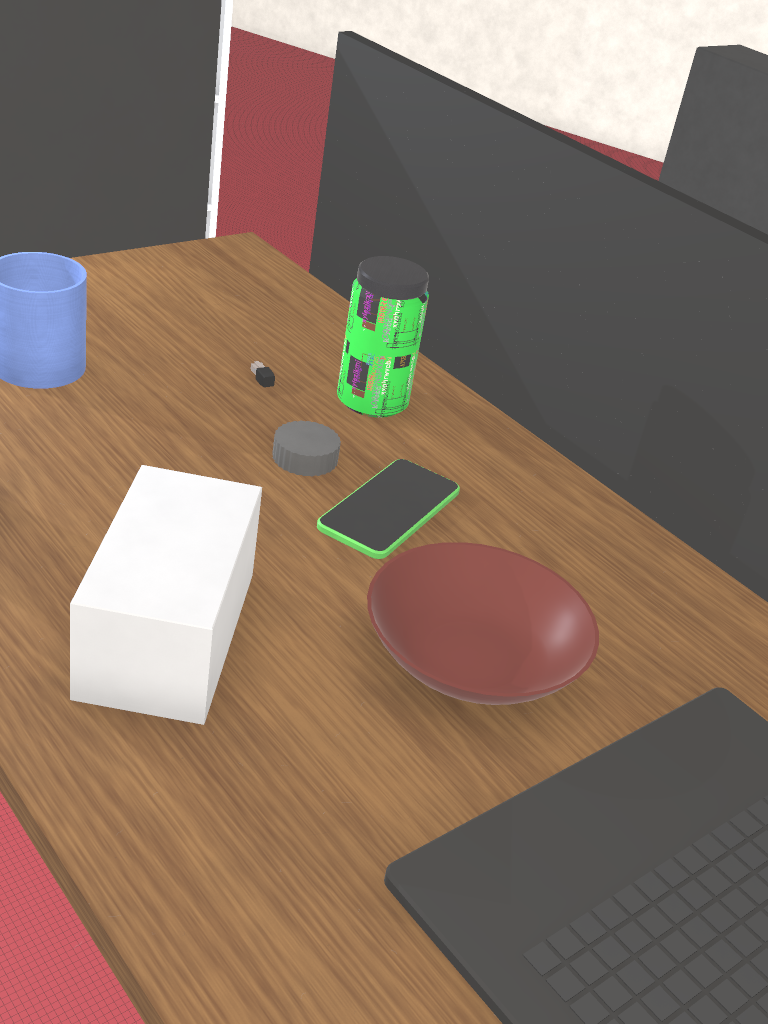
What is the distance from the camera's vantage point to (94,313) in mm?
1261

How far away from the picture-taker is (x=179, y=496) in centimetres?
86.8

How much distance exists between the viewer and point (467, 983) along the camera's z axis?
2.214 feet

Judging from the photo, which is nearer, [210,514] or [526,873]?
[526,873]

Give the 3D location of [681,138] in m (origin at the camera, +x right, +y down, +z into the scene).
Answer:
(0.941, -1.181, 3.792)

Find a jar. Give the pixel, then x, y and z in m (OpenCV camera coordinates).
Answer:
(383,336), at (0.000, -0.163, 1.116)

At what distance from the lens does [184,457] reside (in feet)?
3.49

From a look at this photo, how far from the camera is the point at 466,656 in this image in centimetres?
89.7

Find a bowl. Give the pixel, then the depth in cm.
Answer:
[482, 622], 93.2 cm

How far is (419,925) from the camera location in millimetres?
699

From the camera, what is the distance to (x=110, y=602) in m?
0.76

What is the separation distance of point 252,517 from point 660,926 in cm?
38.7

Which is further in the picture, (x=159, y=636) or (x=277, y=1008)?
(x=159, y=636)

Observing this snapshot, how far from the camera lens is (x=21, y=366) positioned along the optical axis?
1.11 m

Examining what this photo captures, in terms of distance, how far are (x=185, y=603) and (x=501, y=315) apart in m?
0.68

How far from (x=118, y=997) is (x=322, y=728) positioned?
2.374ft

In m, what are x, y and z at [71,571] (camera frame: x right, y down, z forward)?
(-0.238, 0.045, 0.914)

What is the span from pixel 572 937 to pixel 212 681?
0.28 metres
